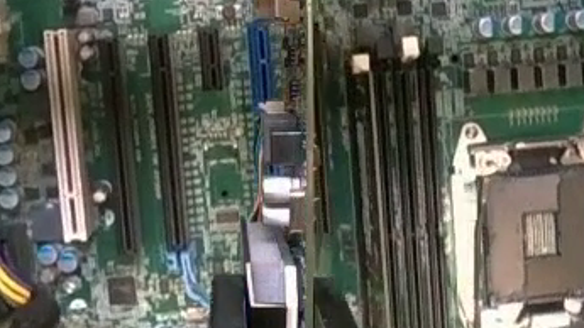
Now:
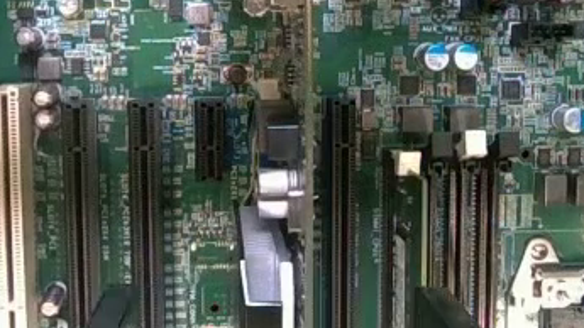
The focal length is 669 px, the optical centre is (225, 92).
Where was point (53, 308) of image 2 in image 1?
[101, 196]
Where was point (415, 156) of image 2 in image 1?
[364, 57]
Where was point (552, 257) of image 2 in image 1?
[482, 137]
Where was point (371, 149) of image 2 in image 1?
[335, 62]
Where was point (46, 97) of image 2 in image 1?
[87, 36]
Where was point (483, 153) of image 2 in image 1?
[417, 53]
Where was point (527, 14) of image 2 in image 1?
out of view
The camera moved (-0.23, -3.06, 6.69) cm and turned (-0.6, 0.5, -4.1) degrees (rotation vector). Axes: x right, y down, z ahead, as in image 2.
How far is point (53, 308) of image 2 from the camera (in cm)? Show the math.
In image 1: (101, 196)
Lens distortion: small
Without the rotation = (101, 196) rotated by (0.6, -0.5, 4.1) degrees = (88, 180)
Shift in y = 180 - 308 = -128 px
Pixels from centre = 180 - 92 = 88 px
Depth = (focal length · move down - pixels from centre · move ahead) / shift = (669 · (-3.06) - 88 · 6.69) / (-128) = (-2047.14 - 588.72) / (-128) = -2635.86 / (-128) = 20.6 cm
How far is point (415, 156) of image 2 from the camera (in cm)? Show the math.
In image 1: (364, 57)
Lens distortion: small
Without the rotation = (364, 57) rotated by (0.6, -0.5, 4.1) degrees = (360, 60)
Shift in y = 60 - 156 = -96 px
Pixels from centre = 60 - 92 = -32 px
Depth = (focal length · move down - pixels from centre · move ahead) / shift = (669 · (-3.06) - (-32) · 6.69) / (-96) = (-2047.14 - (-214.08)) / (-96) = -1833.06 / (-96) = 19.1 cm
